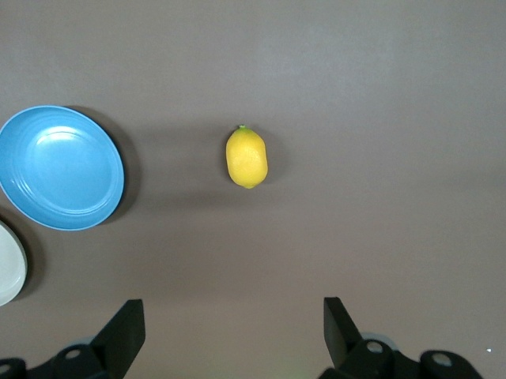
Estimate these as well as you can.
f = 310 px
**With a reach of 4.8 in from the fingertips, would the gripper be able to touch the lemon without moving the arm? (Y/N)**
N.

**Does the blue plate at [62, 175] need to be pushed right or left to be horizontally centred in the photo?**
Right.

**Gripper should back off from the blue plate at [62, 175]. Down or up in the image?**
Down.

**If the camera-carrying gripper advances 20 in, do the fingertips travel past the point even with the blue plate at [62, 175]? (Y/N)**
Y.

